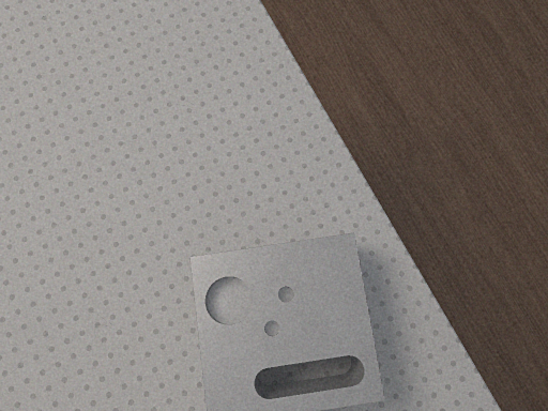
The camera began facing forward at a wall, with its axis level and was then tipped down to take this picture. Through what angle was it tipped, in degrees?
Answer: around 78 degrees
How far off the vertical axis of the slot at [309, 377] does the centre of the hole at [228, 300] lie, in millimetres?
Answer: around 100 mm
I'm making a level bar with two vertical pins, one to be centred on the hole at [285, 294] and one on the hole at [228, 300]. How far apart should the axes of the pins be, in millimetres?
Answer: around 53 mm
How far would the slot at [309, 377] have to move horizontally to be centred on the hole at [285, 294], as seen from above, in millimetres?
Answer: around 76 mm
